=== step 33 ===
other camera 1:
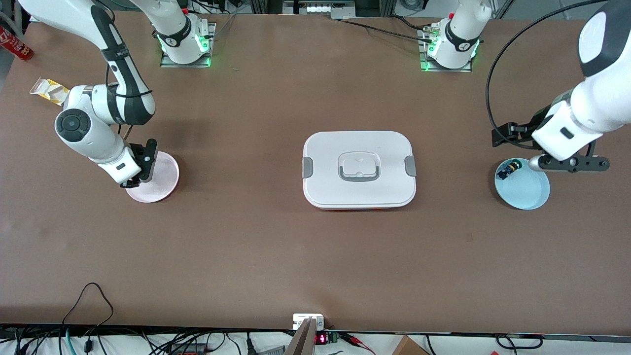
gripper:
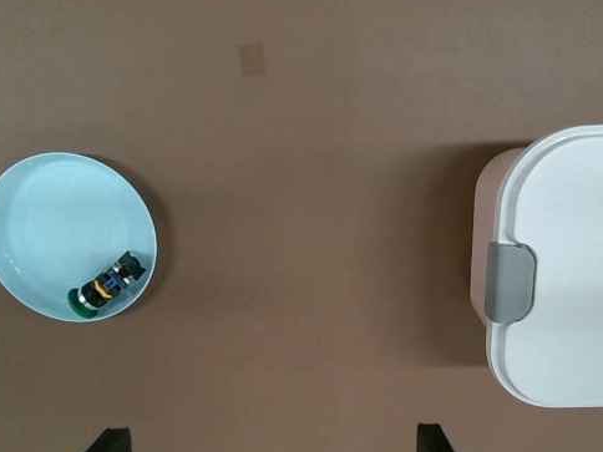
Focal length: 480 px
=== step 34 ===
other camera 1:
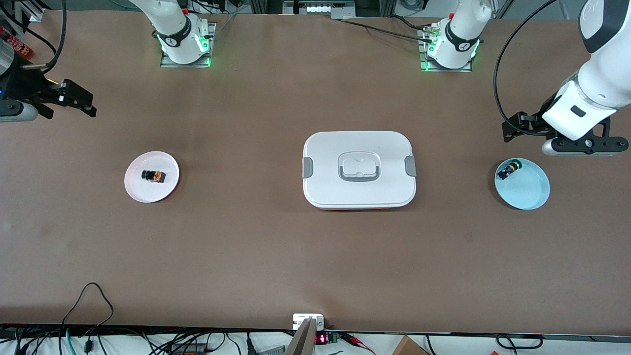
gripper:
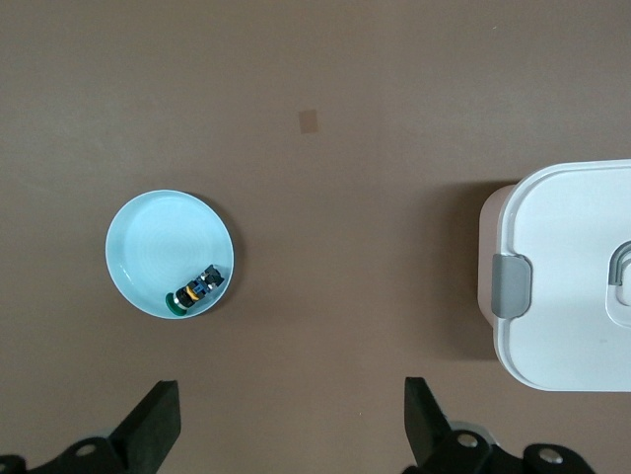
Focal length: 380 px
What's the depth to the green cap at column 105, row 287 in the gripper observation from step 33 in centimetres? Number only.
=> 50.0
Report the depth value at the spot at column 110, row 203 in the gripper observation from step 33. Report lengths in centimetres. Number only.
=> 51.7
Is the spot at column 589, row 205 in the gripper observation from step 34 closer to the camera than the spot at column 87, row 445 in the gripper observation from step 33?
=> Yes.
